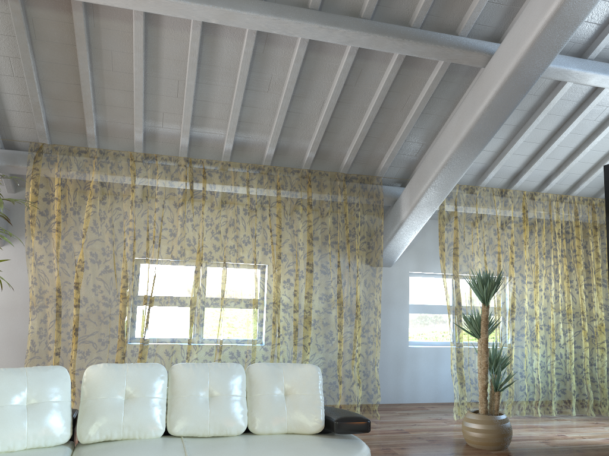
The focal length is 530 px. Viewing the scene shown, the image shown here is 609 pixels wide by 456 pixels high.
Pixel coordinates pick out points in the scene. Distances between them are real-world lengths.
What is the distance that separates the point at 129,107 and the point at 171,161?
6512 millimetres

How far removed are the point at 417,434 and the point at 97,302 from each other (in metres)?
7.65

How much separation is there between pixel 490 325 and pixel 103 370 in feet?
10.8

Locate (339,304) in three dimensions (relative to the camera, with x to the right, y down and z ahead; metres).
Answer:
(1.00, 2.20, 15.09)

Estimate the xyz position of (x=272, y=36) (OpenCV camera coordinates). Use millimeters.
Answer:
(-258, -1558, 4284)

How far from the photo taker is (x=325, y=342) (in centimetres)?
1086

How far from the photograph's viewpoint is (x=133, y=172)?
15602mm

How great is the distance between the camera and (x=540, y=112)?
17.1 ft

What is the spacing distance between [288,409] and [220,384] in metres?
0.45

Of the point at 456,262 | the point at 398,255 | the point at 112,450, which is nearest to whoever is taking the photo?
the point at 112,450

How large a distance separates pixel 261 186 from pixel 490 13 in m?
7.35

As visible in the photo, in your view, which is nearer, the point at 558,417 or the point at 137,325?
the point at 558,417

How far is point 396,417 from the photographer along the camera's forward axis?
5634 mm

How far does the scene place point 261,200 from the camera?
11.4 m

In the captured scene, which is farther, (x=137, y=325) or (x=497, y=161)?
(x=137, y=325)

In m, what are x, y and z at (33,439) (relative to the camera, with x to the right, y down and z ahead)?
(-1.43, 1.12, 2.78)

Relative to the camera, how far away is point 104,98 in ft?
15.3

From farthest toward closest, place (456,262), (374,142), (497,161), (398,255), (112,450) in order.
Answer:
(456,262), (398,255), (497,161), (374,142), (112,450)

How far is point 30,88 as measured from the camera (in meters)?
4.43

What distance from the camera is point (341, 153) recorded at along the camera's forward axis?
5568 mm

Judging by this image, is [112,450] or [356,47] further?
[356,47]

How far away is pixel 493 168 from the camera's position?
5.91 metres

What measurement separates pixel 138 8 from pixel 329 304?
8.13 meters
